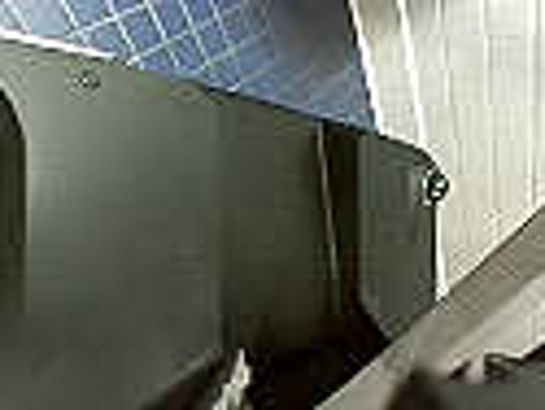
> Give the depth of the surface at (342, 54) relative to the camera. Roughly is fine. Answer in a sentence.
The surface at (342, 54) sits about 86 cm away.
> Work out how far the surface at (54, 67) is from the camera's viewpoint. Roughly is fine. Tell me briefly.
About 20 cm from the camera.
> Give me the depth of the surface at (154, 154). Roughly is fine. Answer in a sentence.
I'd estimate 24 cm.
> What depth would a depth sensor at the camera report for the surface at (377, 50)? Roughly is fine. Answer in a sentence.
The camera is 96 cm from the surface at (377, 50).
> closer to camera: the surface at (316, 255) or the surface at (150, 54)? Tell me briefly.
Closer: the surface at (316, 255)
